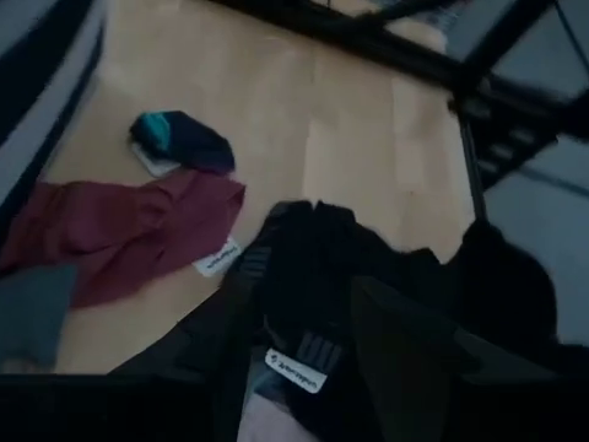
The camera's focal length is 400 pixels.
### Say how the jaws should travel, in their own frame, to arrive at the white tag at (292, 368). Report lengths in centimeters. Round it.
right: 1 centimeter, down: 16 centimeters, forward: 17 centimeters

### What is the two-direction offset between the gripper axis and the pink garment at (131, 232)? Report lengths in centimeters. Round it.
left: 13 centimeters, down: 7 centimeters

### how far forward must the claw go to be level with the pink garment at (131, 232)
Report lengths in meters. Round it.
0.23 meters

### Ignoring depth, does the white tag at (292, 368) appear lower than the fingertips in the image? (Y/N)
Y

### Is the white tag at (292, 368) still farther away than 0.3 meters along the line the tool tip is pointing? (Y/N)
N

